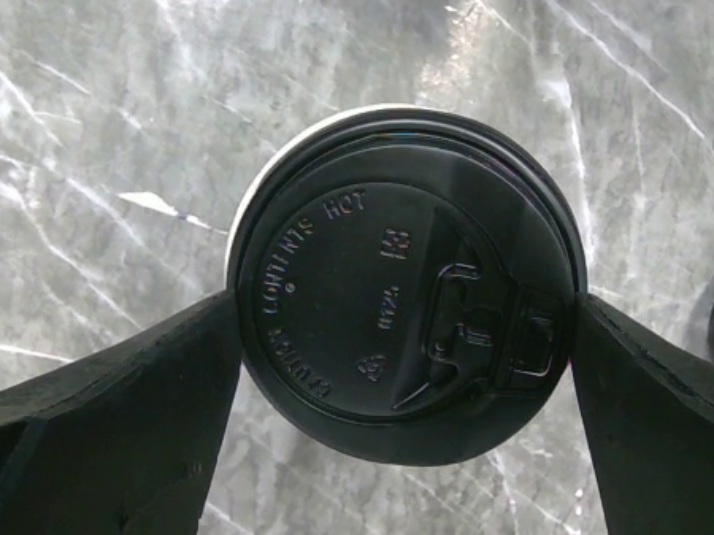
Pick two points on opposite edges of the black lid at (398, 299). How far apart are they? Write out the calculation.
Physical size ≈ 8.5 cm
Edge pixels: (361, 455), (443, 113)
Size in the image = √((443 - 361)² + (455 - 113)²) = 352 px
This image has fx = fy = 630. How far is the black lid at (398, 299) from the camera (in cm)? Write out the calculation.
Distance from the camera = focal length · physical size / size in the image = 630 · 8.5 / 352 = 15.2 cm
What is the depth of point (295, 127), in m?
0.267
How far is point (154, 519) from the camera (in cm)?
10.3
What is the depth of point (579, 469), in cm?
32.2
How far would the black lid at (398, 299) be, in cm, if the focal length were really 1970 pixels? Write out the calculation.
Distance from the camera = focal length · physical size / size in the image = 1970 · 8.5 / 352 = 47.6 cm
